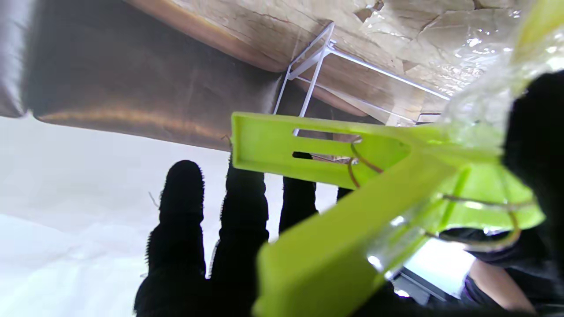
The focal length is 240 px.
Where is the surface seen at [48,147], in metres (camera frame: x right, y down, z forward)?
(-0.303, -0.013, 0.308)

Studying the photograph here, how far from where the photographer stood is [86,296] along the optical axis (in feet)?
1.17

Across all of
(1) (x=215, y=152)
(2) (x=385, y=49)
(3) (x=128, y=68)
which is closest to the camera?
(2) (x=385, y=49)

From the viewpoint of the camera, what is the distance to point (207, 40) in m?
0.43

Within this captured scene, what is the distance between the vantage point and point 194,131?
0.44m

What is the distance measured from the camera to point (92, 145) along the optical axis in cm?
34.1

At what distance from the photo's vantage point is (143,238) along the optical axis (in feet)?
1.32

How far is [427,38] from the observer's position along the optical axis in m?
0.23

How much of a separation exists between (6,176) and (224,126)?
0.31m

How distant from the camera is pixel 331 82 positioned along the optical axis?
442mm

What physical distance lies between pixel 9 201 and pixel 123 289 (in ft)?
0.67

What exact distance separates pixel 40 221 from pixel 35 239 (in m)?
0.03

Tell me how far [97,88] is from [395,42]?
15.34 inches

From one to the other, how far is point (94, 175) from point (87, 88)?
0.401 feet

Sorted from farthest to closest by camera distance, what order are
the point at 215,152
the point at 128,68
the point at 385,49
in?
the point at 215,152
the point at 128,68
the point at 385,49

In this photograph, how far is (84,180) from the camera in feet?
1.11

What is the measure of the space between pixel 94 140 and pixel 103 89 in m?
0.07

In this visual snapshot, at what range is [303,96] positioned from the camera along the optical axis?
0.58 meters

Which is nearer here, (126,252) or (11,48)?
(11,48)

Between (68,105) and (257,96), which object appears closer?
(68,105)

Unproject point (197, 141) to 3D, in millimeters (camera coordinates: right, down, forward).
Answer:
(-157, -30, 449)

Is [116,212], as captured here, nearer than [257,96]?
Yes

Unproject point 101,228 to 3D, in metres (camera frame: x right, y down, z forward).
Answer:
(-0.271, 0.106, 0.358)
